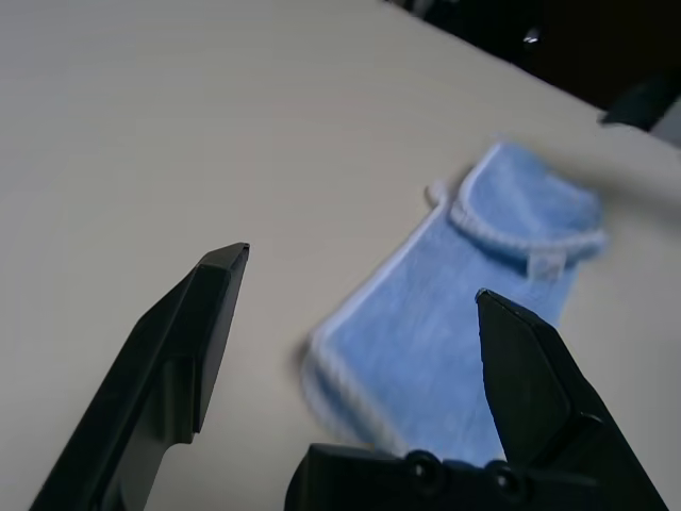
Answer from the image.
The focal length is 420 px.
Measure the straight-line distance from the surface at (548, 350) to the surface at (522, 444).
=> 0.022 meters
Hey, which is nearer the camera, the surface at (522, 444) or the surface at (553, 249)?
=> the surface at (522, 444)
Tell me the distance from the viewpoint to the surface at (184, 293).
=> 0.091 meters
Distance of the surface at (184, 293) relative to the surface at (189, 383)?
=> 0.021 meters
